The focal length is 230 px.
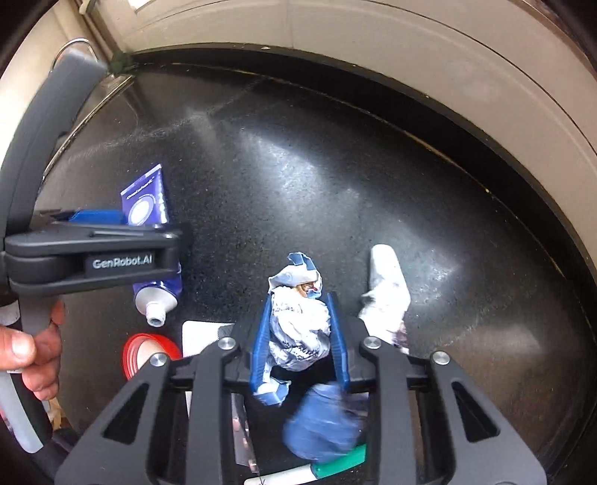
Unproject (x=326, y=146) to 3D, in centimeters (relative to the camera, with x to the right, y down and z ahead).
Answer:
(2.3, -9.1, 19.3)

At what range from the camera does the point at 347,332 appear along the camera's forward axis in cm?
9.1

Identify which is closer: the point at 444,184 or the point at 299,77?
the point at 444,184

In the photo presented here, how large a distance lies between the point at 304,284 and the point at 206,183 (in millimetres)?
141

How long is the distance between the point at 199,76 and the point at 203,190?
26.8cm

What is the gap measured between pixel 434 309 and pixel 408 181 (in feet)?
0.34

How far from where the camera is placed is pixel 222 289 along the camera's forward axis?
0.17 metres

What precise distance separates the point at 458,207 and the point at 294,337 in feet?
0.54

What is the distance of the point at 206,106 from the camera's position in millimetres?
244

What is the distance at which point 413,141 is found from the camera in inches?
7.31

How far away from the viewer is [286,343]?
104 mm

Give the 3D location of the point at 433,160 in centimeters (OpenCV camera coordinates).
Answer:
(12.3, -8.0, 17.7)

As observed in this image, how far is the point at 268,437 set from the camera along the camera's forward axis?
0.12m

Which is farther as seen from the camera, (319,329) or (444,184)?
(444,184)

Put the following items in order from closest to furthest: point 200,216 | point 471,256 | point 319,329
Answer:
point 319,329 → point 471,256 → point 200,216

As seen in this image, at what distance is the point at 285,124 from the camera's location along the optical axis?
20.9cm

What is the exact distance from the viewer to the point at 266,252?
6.65 inches

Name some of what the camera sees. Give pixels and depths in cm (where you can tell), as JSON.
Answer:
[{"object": "crumpled wrapper", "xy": [298, 321], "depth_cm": 10.6}, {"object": "blue wad", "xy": [321, 425]}, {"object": "pale wall", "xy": [410, 48]}, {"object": "counter", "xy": [335, 179], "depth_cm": 18.1}]
